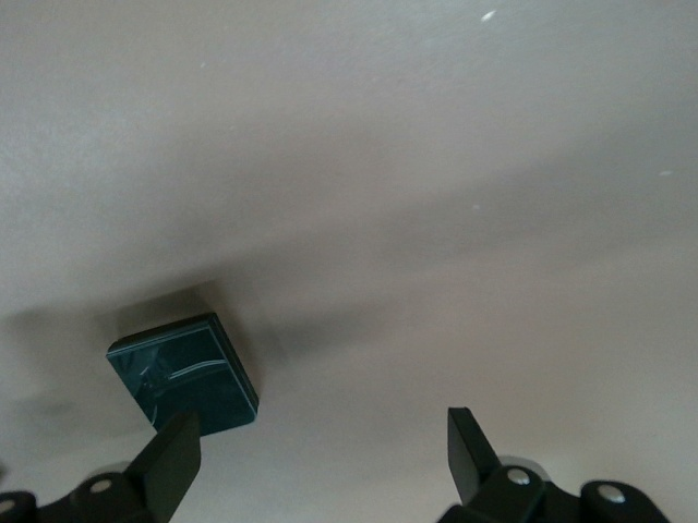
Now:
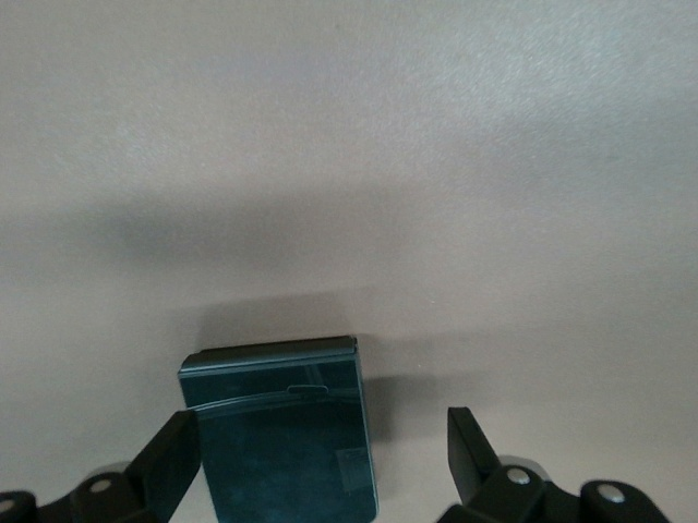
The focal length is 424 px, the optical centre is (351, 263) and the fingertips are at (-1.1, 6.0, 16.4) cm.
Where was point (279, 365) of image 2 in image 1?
[167, 339]
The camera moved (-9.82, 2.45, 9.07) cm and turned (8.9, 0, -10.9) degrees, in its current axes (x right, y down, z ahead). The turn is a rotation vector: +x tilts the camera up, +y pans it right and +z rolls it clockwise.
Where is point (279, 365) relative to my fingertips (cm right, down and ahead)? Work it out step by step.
In image 1: (167, 339)
Lens distortion: small
Corrected for the turn = (167, 339) rotated by (-8.9, 0, 10.9) degrees = (143, 371)
Shift in x = 143 - 279 = -136 px
Pixels from centre = 143 - 351 = -208 px
Depth = (focal length × move right - pixels from centre × move ahead) / shift = (424 × (-9.82) - (-208) × 9.07) / (-136) = (-4163.68 - (-1886.56)) / (-136) = -2277.12 / (-136) = 16.7 cm
Right of the camera = (x - centre x) × depth / focal length = (279 - 351) × 16.7 / 424 = -2.8 cm
Down from the camera = (y - centre y) × depth / focal length = (365 - 263) × 16.7 / 424 = 4.0 cm
From the fingertips = (right, down, depth) - fingertips = (-2.8, 4.0, 16.7) - (-1.1, 6.0, 16.4) = (-1.7, -2.0, 0.3) cm
Would the fingertips close on that exact spot? no
